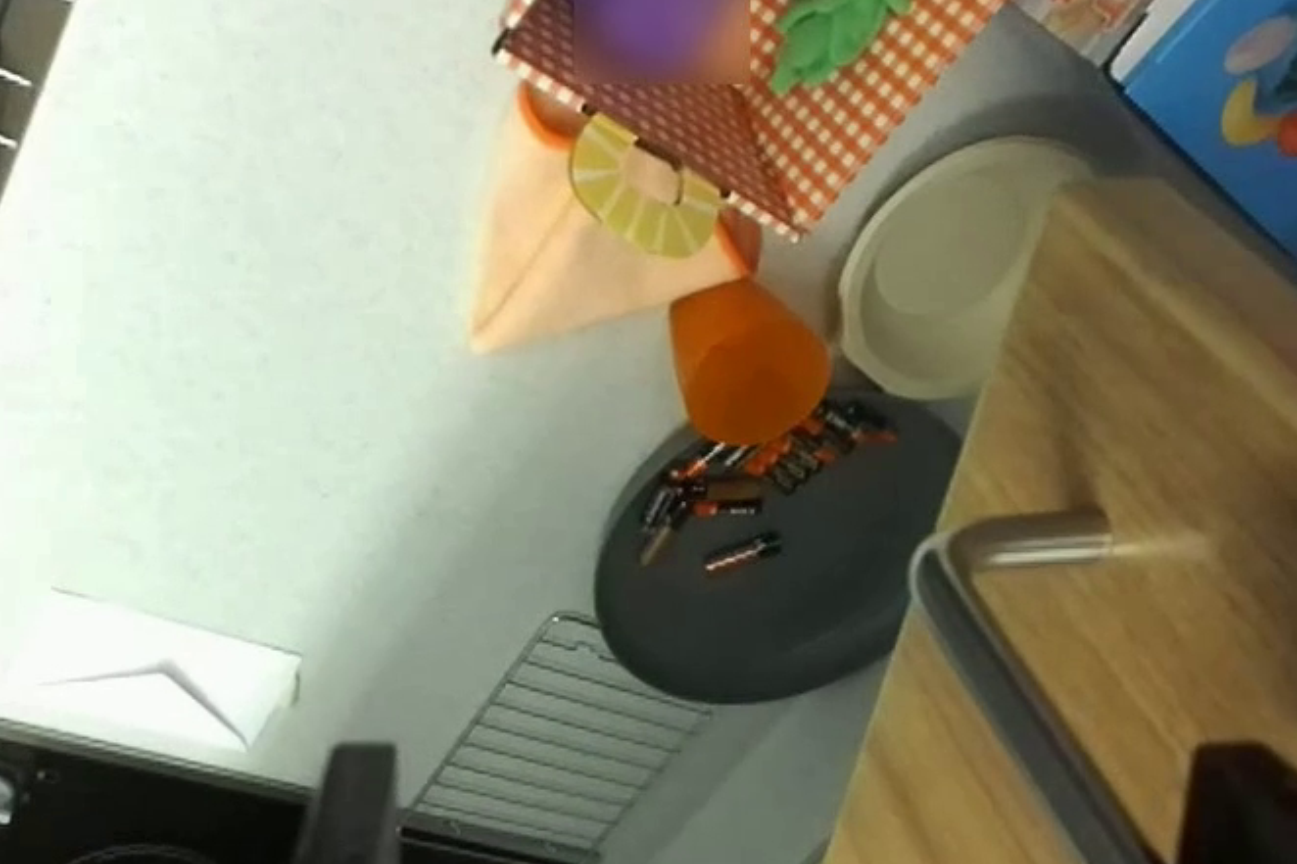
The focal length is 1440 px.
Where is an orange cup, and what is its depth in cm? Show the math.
Position in the image: (747, 349)
Edges: (728, 282), (773, 436)
Apparent size = √((773 - 728)² + (436 - 282)²) = 160 px
True size ≈ 8.7 cm
Depth = focal length · true size / apparent size = 1440 · 8.7 / 160 = 78.3 cm
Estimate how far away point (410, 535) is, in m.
0.885
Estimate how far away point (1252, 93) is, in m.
0.591
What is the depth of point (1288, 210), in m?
0.645
